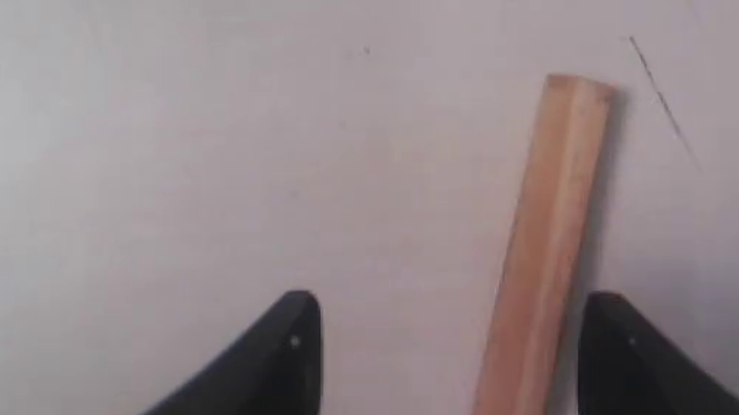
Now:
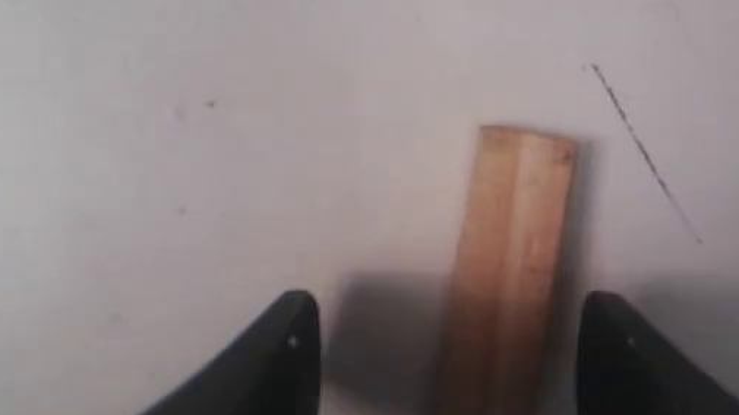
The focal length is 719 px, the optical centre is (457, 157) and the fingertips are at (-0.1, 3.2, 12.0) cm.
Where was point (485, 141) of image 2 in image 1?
[549, 83]
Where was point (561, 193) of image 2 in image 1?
[599, 118]
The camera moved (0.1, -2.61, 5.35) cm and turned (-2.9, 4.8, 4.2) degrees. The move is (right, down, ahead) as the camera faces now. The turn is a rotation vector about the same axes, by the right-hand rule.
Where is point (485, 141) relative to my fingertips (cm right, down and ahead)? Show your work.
Match in image 1: (549, 83)
Lens distortion: small
Without the rotation = (549, 83) rotated by (2.9, -4.8, -4.2) degrees = (482, 42)
Parallax in y = 42 - 141 = -99 px
Pixels from centre = 42 - 157 = -115 px
Depth = (focal length * move down - pixels from centre * move ahead) / parallax = (719 * (-2.61) - (-115) * 5.35) / (-99) = (-1876.59 - (-615.25)) / (-99) = -1261.34 / (-99) = 12.7 cm
Right of the camera = (x - centre x) * depth / focal length = (485 - 457) * 12.7 / 719 = 0.5 cm
Down from the camera = (y - centre y) * depth / focal length = (141 - 157) * 12.7 / 719 = -0.3 cm
From the fingertips = (right, down, depth) - fingertips = (0.5, -0.3, 12.7) - (-0.1, 3.2, 12.0) = (0.6, -3.5, 0.7) cm
Between the fingers? no
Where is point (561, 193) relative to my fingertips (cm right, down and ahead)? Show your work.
Match in image 1: (599, 118)
Lens distortion: small
Without the rotation = (599, 118) rotated by (2.9, -4.8, -4.2) degrees = (533, 74)
Parallax in y = 74 - 193 = -119 px
Pixels from centre = 74 - 157 = -83 px
Depth = (focal length * move down - pixels from centre * move ahead) / parallax = (719 * (-2.61) - (-83) * 5.35) / (-119) = (-1876.59 - (-444.05)) / (-119) = -1432.54 / (-119) = 12.0 cm
Right of the camera = (x - centre x) * depth / focal length = (561 - 457) * 12.0 / 719 = 1.7 cm
Down from the camera = (y - centre y) * depth / focal length = (193 - 157) * 12.0 / 719 = 0.6 cm
From the fingertips = (right, down, depth) - fingertips = (1.7, 0.6, 12.0) - (-0.1, 3.2, 12.0) = (1.8, -2.6, 0.0) cm
Between the fingers? no
